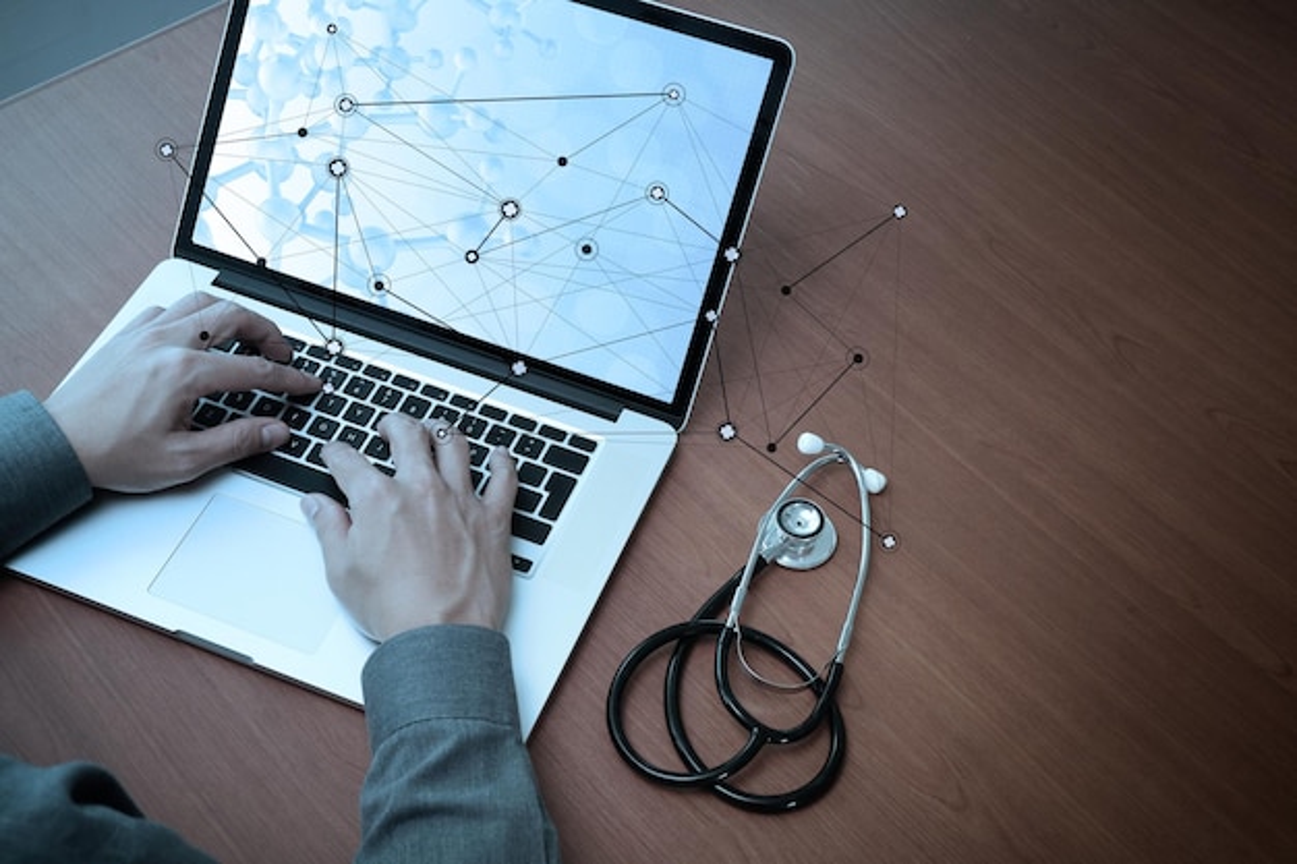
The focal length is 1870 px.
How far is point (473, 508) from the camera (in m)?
1.095
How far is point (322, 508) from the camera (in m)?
1.100
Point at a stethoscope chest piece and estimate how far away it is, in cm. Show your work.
Pixel: (800, 535)
Opposite edges: (765, 535), (836, 537)
Size in the image = √((836 - 765)² + (537 - 535)²) = 71 px
Real size ≈ 4.2 cm
Distance from the camera = focal length × real size / size in the image = 1870 × 4.2 / 71 = 110.6 cm
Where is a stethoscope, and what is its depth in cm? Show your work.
Pixel: (790, 550)
Opposite edges: (699, 786), (840, 446)
Size in the image = √((840 - 699)² + (786 - 446)²) = 368 px
Real size ≈ 21.7 cm
Distance from the camera = focal length × real size / size in the image = 1870 × 21.7 / 368 = 110.3 cm
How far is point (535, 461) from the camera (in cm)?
114.1
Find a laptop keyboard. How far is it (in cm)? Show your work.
Pixel: (417, 400)
Opposite edges: (202, 400), (579, 475)
Size in the image = √((579 - 202)² + (475 - 400)²) = 384 px
Real size ≈ 23.6 cm
Distance from the camera = focal length × real size / size in the image = 1870 × 23.6 / 384 = 114.9 cm
